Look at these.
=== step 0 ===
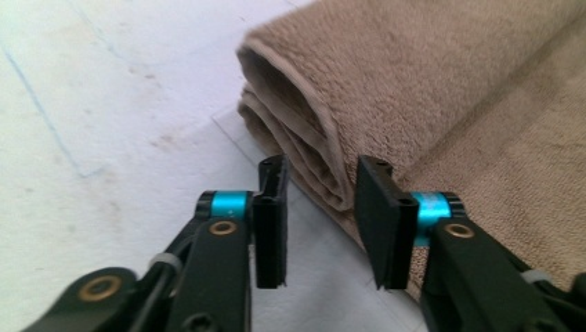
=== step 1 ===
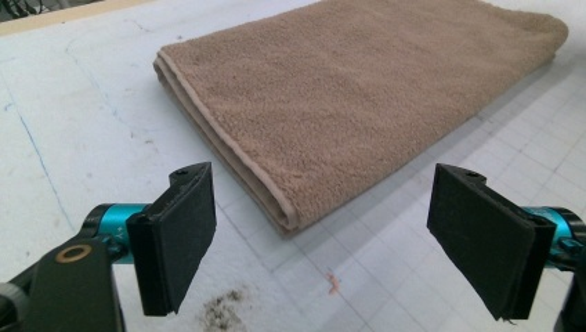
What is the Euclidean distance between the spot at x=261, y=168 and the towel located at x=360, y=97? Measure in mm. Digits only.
95
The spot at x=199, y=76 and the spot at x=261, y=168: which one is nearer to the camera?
spot at x=261, y=168
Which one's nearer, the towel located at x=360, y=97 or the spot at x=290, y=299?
spot at x=290, y=299
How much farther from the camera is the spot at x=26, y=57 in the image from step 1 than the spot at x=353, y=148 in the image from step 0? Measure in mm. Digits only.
156
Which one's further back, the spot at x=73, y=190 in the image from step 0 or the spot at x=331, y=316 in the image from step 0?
spot at x=73, y=190 in the image from step 0
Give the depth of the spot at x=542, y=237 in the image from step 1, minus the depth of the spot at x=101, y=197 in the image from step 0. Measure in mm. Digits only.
-78
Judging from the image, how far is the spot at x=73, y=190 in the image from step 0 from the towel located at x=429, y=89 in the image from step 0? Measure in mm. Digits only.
169
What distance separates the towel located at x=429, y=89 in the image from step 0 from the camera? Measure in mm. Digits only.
126
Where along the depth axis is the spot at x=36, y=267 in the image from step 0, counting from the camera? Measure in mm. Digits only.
123
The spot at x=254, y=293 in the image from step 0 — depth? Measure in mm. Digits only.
120
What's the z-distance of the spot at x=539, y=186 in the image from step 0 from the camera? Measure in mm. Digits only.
153
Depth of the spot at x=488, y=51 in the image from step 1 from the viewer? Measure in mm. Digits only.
267
